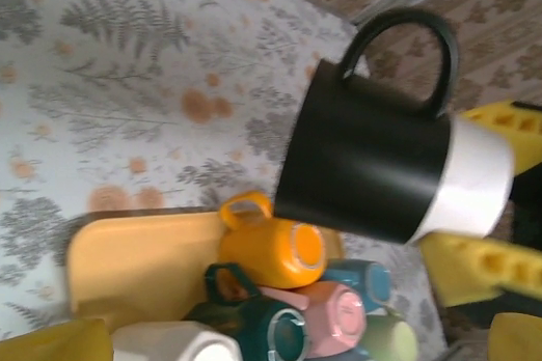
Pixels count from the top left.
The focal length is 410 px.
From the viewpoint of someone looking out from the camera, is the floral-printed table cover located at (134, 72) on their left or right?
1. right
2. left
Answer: 2
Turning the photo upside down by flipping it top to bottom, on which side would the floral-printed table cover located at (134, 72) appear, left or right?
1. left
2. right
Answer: 1
